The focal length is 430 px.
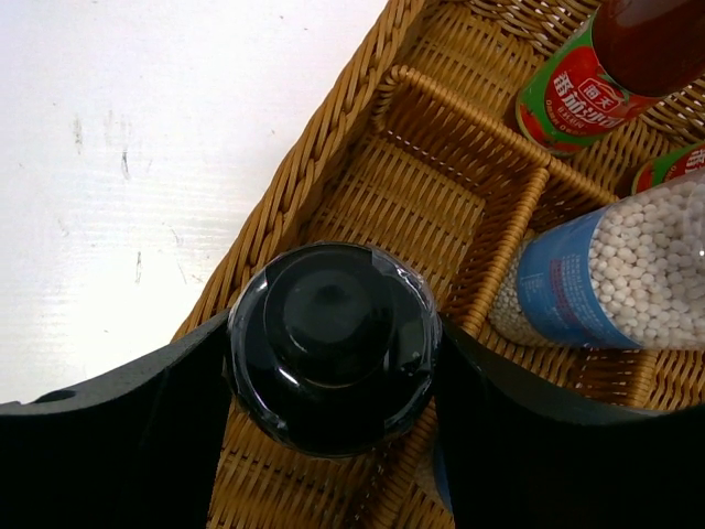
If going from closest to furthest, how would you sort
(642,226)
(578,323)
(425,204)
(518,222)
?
1. (642,226)
2. (578,323)
3. (518,222)
4. (425,204)

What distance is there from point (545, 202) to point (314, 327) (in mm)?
170

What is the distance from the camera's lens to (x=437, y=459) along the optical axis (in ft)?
0.660

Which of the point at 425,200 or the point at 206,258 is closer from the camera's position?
the point at 206,258

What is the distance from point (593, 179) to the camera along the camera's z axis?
275 mm

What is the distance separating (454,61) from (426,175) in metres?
0.078

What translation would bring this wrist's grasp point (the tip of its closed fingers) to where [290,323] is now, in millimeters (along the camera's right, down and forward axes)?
(-9, -4, -42)

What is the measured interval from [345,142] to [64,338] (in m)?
0.159

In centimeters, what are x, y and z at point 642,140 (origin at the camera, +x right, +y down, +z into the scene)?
(19.4, -8.4, 28.3)

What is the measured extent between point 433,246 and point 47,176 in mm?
199

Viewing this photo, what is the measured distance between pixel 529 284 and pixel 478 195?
0.074m

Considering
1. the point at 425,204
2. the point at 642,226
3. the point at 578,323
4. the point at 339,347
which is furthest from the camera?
the point at 425,204

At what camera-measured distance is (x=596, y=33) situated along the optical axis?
182mm

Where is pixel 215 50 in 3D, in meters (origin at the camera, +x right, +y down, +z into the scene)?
(-0.076, -0.121, 0.239)

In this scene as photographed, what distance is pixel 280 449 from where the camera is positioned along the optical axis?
0.669 feet

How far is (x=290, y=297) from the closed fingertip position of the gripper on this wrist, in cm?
4.1

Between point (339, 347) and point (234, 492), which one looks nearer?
point (339, 347)

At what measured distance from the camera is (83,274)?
8.10 inches

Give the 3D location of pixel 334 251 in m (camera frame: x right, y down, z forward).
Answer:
(-0.005, -0.004, 0.121)

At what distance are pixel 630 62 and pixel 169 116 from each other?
21.8cm

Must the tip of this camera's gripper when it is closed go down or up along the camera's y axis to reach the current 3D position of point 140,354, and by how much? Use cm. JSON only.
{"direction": "down", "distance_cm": 2.4}

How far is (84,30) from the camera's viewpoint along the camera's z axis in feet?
0.746

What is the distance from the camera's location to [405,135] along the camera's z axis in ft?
0.758

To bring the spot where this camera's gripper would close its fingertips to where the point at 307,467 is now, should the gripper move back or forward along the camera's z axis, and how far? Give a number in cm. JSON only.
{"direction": "forward", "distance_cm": 5.6}

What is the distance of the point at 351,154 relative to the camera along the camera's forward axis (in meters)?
0.230

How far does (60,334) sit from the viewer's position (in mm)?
200

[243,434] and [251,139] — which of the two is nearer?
[243,434]
